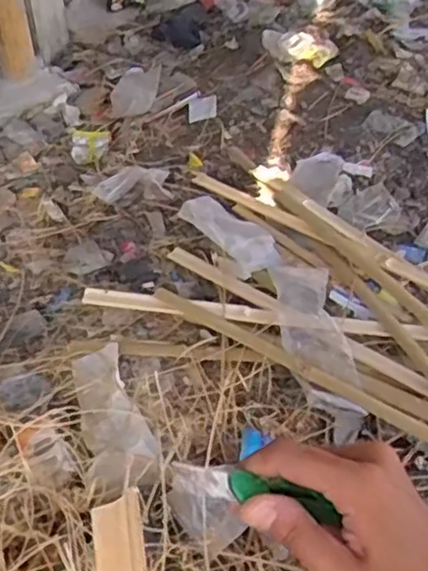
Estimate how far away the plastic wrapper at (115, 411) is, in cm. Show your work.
Edge pixels: (108, 342), (130, 485)
Real size ≈ 22.4 cm
Size in pixels = √((130 - 108)² + (485 - 342)²) = 145 px
Focal length ≈ 660 px
Depth = focal length × real size / size in pixels = 660 × 22.4 / 145 = 102.0 cm
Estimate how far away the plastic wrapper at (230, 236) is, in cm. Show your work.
Edge pixels: (194, 197), (269, 266)
Real size ≈ 20.1 cm
Size in pixels = √((269 - 194)² + (266 - 197)²) = 102 px
Depth = focal length × real size / size in pixels = 660 × 20.1 / 102 = 130.1 cm
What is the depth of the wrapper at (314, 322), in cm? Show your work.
Edge pixels: (267, 268), (359, 387)
Real size ≈ 25.8 cm
Size in pixels = √((359 - 267)² + (387 - 268)²) = 150 px
Depth = focal length × real size / size in pixels = 660 × 25.8 / 150 = 113.5 cm
